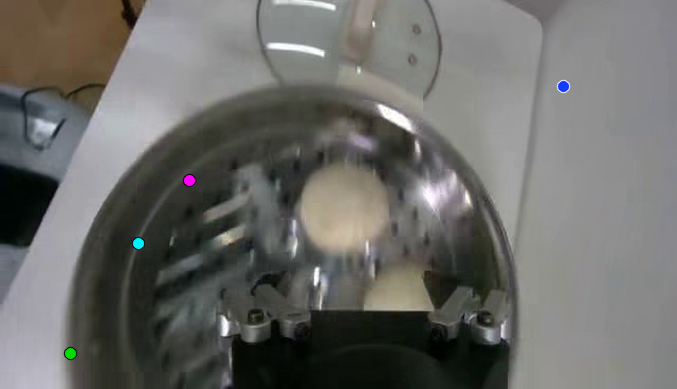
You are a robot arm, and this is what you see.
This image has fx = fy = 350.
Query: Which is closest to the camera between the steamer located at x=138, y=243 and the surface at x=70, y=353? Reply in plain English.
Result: Should be the surface at x=70, y=353.
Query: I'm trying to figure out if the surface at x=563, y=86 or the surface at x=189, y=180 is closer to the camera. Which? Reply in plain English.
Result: The surface at x=189, y=180 is closest.
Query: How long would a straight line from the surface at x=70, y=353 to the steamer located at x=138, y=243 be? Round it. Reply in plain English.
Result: I get 3 inches.
